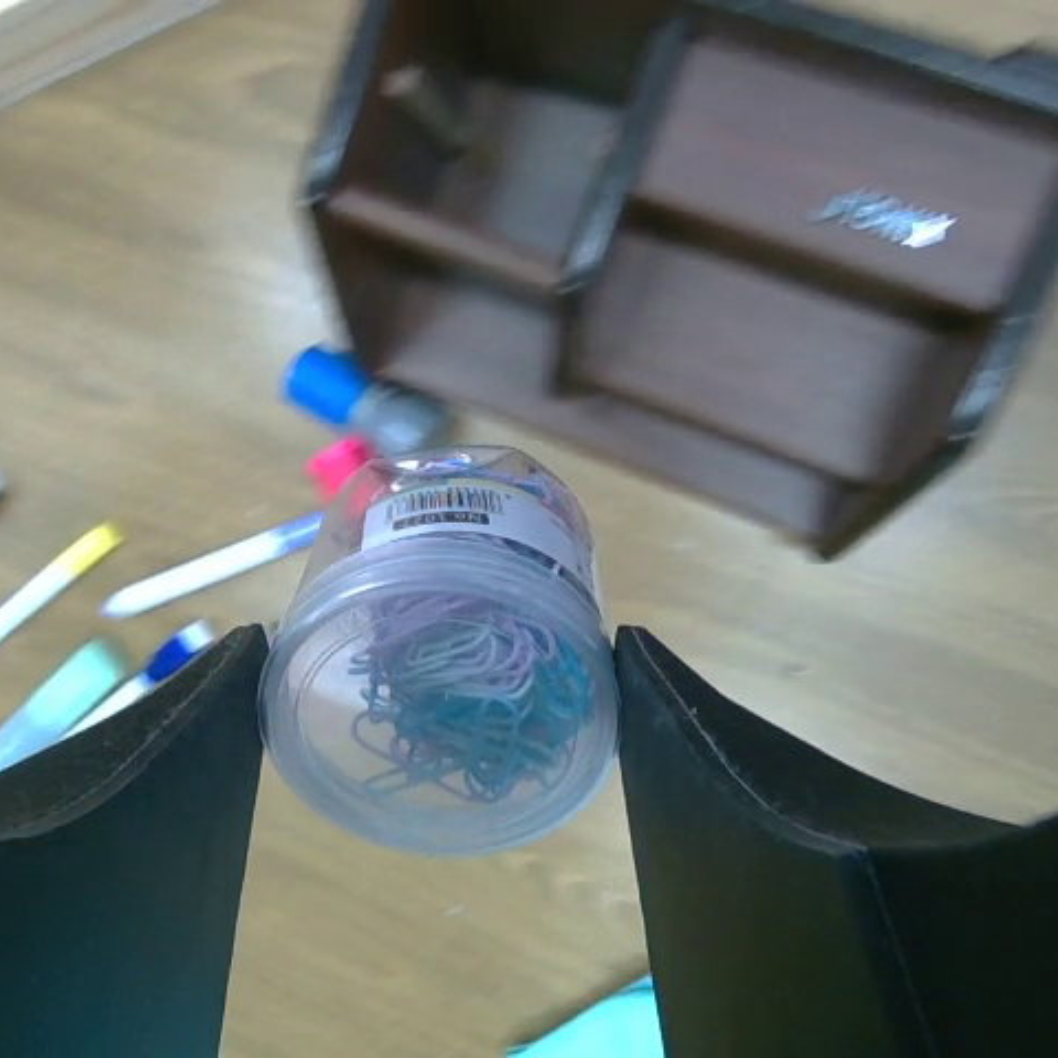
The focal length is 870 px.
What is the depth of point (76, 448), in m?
0.41
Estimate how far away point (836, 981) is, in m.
0.06
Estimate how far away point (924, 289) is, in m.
0.21
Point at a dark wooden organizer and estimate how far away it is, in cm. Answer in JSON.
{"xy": [556, 214], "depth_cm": 30.3}
